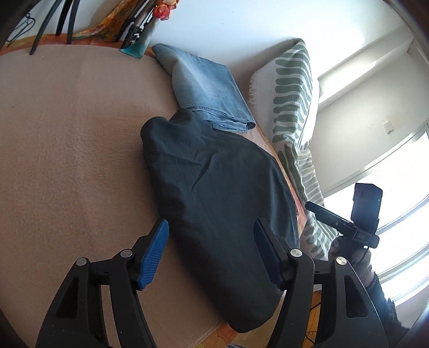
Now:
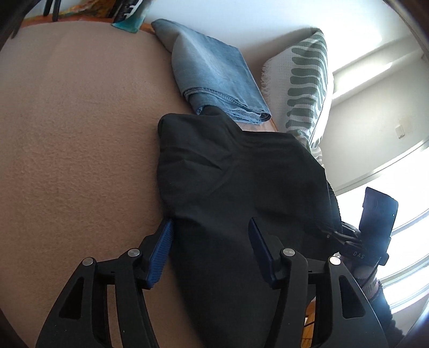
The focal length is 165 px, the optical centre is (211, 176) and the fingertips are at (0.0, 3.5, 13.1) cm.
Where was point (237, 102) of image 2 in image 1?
[225, 115]
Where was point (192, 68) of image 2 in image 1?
[189, 91]
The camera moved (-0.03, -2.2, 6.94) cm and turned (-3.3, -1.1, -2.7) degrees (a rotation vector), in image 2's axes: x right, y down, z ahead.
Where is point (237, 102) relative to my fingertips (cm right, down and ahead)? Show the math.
In image 1: (225, 115)
Lens distortion: small
With the camera's turn undone = (225, 115) rotated by (3.3, 1.1, 2.7) degrees = (232, 105)
Parallax in x = 232 − 237 = -5 px, too small to triangulate
Depth ≈ 26.8 cm
Right of the camera ≈ 4.6 cm
Down from the camera ≈ -13.1 cm
From the fingertips = (right, down, depth) − fingertips = (4.6, -13.1, 26.8) − (0.0, 3.5, 13.1) = (4.6, -16.6, 13.7) cm
Would closing now pinch that exact spot? no
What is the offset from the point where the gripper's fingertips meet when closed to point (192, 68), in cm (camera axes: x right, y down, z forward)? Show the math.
In image 1: (189, 91)
Lens distortion: too large to triangulate
Depth ≈ 20.0 cm
Right of the camera ≈ -2.7 cm
Down from the camera ≈ -15.8 cm
From the fingertips = (right, down, depth) − fingertips = (-2.7, -15.8, 20.0) − (0.0, 3.5, 13.1) = (-2.7, -19.3, 6.9) cm
Would closing now pinch that exact spot? no
